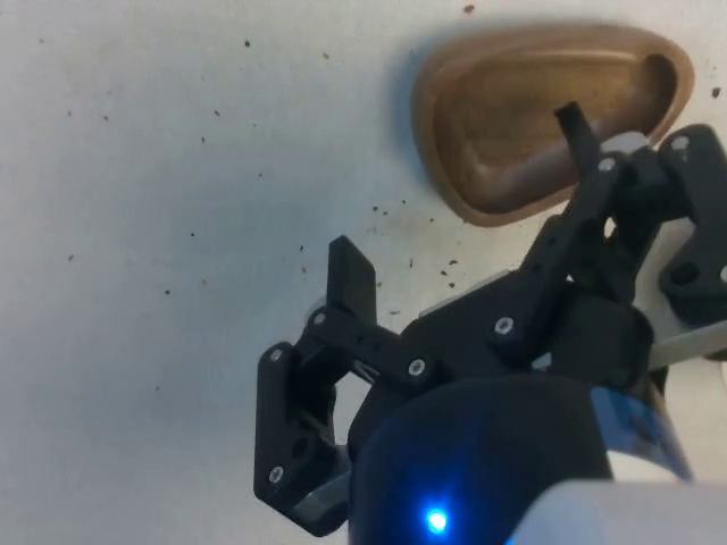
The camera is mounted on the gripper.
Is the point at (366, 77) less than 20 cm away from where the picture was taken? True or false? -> false
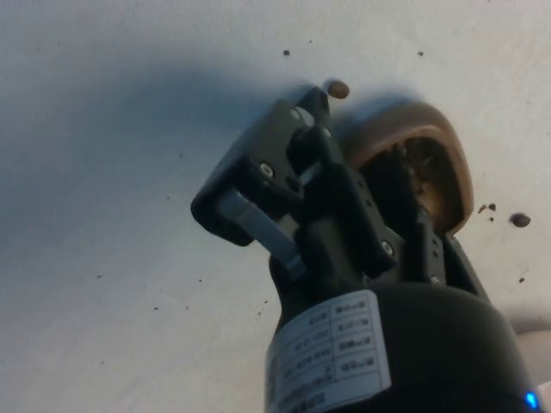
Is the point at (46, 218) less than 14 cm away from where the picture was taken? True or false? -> false
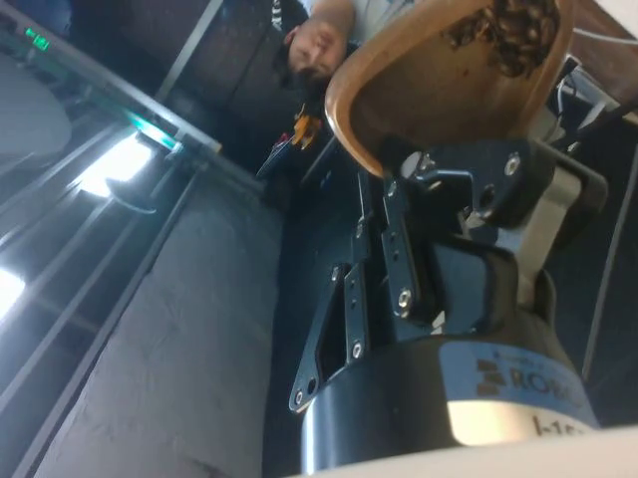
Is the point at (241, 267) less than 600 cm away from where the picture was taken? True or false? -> true
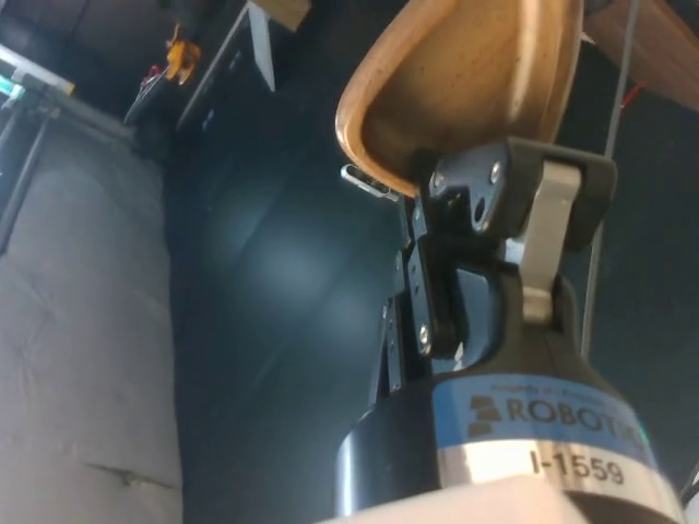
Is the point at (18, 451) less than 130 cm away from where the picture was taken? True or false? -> false
